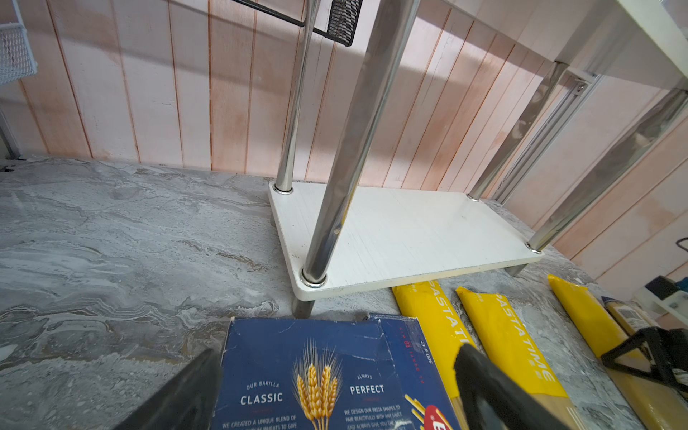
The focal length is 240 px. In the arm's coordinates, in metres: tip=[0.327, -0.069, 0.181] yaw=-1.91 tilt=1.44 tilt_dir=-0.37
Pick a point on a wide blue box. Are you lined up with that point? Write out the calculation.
Wide blue box: pixel (297, 372)
Spot straight below the gripper: below the image
Offset right in the image ≈ -0.005 m
Offset up in the image ≈ 0.036 m
Image right, in the arm's axes = (cos(yaw), sin(yaw)) = (cos(-1.91), sin(-1.91)) = (-0.333, -0.943)
Image up, in the arm's axes = (-sin(yaw), cos(yaw)) = (0.943, -0.333)
Move = offset right * image right + offset up * image up = -0.005 * (-0.333, -0.943) + 0.036 * (0.943, -0.333) = (0.036, -0.007) m
New position = tip + move = (0.327, -0.069) + (0.036, -0.007) = (0.363, -0.076) m
Distance to move = sqrt(0.036^2 + (-0.007)^2) = 0.037 m
Lined up (within 0.02 m)? 0.037 >= 0.02, so no
